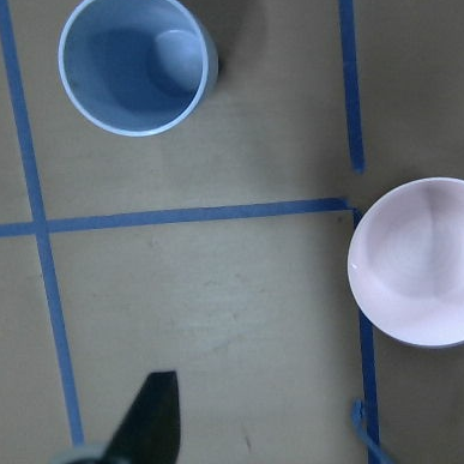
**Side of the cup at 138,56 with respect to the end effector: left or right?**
Left

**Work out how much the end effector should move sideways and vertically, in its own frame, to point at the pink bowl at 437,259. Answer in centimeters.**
Right: 8.4 cm, down: 3.1 cm

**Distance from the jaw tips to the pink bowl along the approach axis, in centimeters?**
About 25.4 cm

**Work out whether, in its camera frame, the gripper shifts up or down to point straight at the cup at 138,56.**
Up

